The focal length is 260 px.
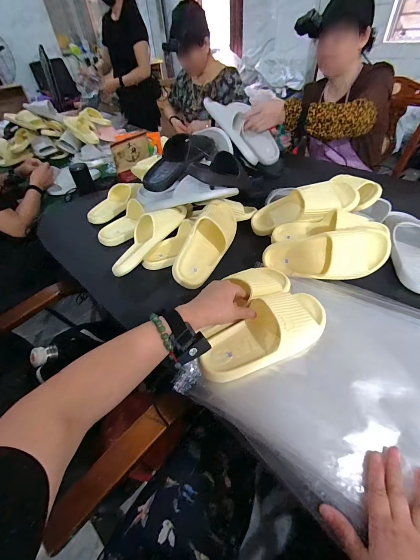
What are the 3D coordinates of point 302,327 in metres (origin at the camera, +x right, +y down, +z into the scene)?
(0.157, 0.081, 0.441)

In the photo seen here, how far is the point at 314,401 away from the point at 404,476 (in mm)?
130

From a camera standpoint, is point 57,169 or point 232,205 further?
point 57,169

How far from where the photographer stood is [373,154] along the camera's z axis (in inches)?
43.12

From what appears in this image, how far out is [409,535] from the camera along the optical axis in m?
0.280

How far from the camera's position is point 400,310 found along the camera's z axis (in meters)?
0.477

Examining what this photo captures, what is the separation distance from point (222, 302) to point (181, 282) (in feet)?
0.591

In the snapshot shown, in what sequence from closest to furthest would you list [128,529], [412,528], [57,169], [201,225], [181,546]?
[412,528] < [181,546] < [128,529] < [201,225] < [57,169]

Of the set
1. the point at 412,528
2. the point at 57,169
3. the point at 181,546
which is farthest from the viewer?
the point at 57,169

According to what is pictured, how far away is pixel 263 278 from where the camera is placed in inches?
21.04

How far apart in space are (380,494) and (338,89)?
1251mm

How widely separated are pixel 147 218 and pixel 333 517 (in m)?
0.639

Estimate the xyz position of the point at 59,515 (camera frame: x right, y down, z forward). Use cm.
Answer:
(-25.4, 39.7, 43.8)

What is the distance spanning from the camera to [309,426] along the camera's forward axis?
0.383 metres

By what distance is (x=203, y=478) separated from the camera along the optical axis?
49.4 centimetres

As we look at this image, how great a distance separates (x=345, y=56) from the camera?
0.927 metres

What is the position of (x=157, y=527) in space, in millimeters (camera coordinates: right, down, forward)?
(-86, 410, 430)

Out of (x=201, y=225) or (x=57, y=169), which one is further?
(x=57, y=169)

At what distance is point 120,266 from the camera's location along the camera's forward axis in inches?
24.22

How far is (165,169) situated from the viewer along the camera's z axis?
70.0cm

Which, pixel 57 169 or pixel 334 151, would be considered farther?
pixel 57 169

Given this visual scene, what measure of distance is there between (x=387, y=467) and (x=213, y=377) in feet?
0.836

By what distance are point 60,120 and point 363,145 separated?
1.568 metres
